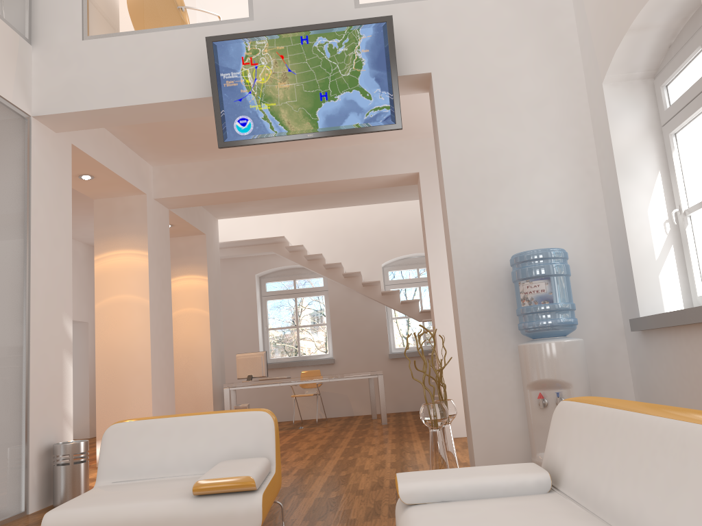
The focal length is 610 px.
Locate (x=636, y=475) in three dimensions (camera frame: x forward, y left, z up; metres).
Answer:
(1.56, -0.73, -0.55)

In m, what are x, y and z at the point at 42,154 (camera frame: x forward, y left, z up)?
(4.90, 2.49, 0.88)

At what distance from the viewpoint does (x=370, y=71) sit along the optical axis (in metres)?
4.47

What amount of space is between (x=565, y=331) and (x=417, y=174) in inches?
143

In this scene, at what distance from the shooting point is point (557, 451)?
2223 mm

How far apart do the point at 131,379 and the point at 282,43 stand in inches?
162

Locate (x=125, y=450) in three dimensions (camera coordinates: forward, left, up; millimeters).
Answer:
(3142, 1164, -969)

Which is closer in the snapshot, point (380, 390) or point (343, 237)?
point (380, 390)

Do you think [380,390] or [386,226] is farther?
[386,226]

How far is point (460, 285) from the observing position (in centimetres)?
434

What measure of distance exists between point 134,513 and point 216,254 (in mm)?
7355

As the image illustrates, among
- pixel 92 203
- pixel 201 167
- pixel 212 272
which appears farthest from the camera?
pixel 212 272

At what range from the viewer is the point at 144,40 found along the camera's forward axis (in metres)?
4.84

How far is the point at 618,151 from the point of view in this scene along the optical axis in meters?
4.11

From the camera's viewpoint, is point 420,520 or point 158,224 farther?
point 158,224

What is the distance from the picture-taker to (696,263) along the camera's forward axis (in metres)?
3.84

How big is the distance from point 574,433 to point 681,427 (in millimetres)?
718

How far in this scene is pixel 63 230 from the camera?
5114 millimetres

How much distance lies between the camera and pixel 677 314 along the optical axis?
326cm

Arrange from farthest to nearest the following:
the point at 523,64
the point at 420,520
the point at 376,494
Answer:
the point at 523,64, the point at 376,494, the point at 420,520

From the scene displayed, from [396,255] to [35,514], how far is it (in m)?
7.53

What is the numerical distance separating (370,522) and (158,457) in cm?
118

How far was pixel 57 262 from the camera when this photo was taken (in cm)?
497
